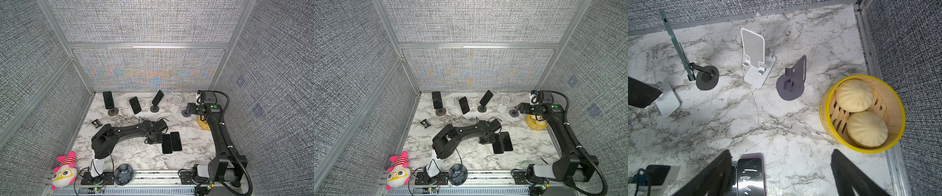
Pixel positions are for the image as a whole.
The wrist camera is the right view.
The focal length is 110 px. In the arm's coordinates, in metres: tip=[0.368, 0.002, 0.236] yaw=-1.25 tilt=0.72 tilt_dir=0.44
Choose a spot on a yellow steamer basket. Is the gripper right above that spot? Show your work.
Yellow steamer basket: at (828, 101)
Spot straight below the gripper: (787, 134)
Error right in the image ≈ 0.099 m
Error up in the image ≈ 0.072 m
Image right, in the arm's axes = (cos(yaw), sin(yaw)) = (cos(-1.25), sin(-1.25)) = (0.315, -0.949)
Image up, in the arm's axes = (-sin(yaw), cos(yaw)) = (0.949, 0.315)
Move = error right × image right + error up × image up = 0.099 × (0.315, -0.949) + 0.072 × (0.949, 0.315) = (0.100, -0.071) m
New position = tip + move = (0.368, 0.002) + (0.100, -0.071) = (0.468, -0.069) m
Length of the move = √(0.100² + (-0.071)²) = 0.123 m
Lined up (within 0.02 m)? 0.123 ≥ 0.02, so no
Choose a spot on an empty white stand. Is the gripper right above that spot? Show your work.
Empty white stand: at (755, 56)
Spot straight below the gripper: (787, 134)
Error right in the image ≈ -0.077 m
Error up in the image ≈ 0.186 m
Image right, in the arm's axes = (cos(yaw), sin(yaw)) = (cos(-1.25), sin(-1.25)) = (0.315, -0.949)
Image up, in the arm's axes = (-sin(yaw), cos(yaw)) = (0.949, 0.315)
Move = error right × image right + error up × image up = -0.077 × (0.315, -0.949) + 0.186 × (0.949, 0.315) = (0.152, 0.132) m
New position = tip + move = (0.368, 0.002) + (0.152, 0.132) = (0.520, 0.134) m
Length of the move = √(0.152² + 0.132²) = 0.201 m
Lined up (within 0.02 m)? 0.201 ≥ 0.02, so no
